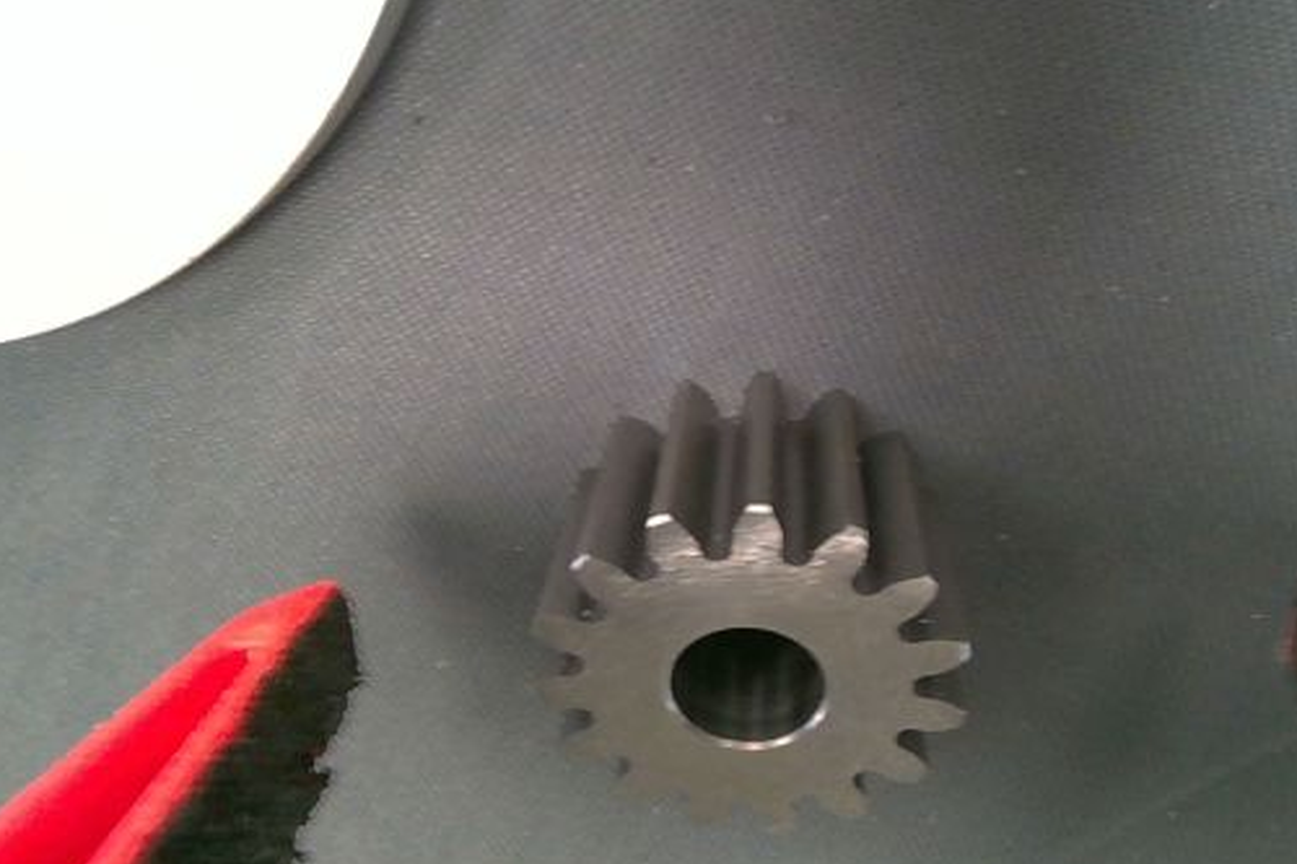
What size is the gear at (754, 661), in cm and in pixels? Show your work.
Real span: about 4.0 cm
Opposite edges: (724, 421), (775, 823)
Span in pixels = sqrt((775 - 724)^2 + (823 - 421)^2) = 405 px
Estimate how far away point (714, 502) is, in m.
0.091
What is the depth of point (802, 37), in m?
0.090
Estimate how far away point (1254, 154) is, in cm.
9.3
